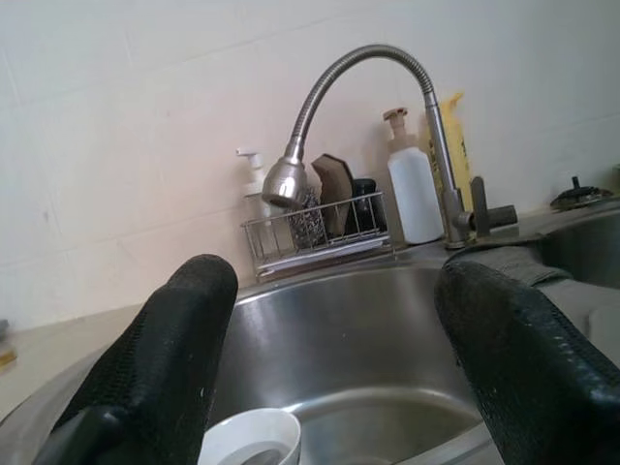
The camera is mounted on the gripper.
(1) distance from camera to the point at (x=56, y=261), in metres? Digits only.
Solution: 0.647
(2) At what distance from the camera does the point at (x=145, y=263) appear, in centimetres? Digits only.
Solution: 64.0
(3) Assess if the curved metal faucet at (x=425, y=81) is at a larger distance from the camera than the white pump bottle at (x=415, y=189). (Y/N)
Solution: N
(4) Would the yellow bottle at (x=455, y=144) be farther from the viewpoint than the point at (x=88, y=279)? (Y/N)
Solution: N
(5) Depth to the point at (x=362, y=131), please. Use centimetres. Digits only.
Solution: 60.4
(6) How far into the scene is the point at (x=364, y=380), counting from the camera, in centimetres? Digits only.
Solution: 50.0
